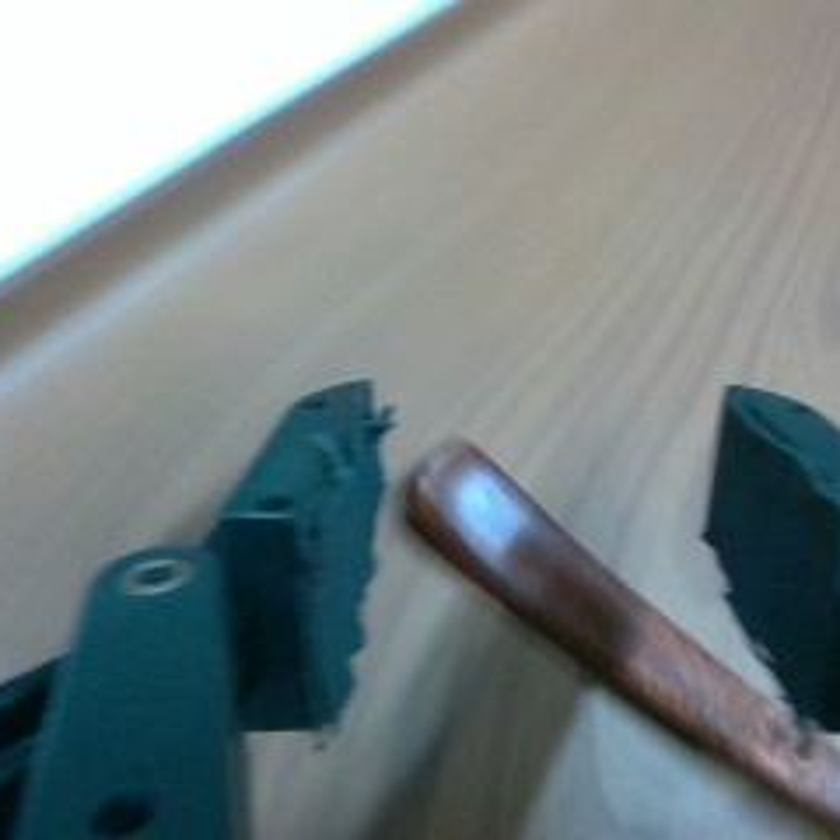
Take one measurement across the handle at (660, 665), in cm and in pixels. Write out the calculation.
True size ≈ 1.1 cm
Endpoints: (631, 701), (686, 633)
Apparent size = √((686 - 631)² + (701 - 633)²) = 87 px
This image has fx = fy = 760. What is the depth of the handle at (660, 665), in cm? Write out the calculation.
Distance = focal length × true size / apparent size = 760 × 1.1 / 87 = 9.6 cm
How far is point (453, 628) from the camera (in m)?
0.112
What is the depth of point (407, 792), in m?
0.101
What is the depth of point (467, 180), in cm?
17.2
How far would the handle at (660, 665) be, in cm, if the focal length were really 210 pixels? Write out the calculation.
Distance = focal length × true size / apparent size = 210 × 1.1 / 87 = 2.7 cm
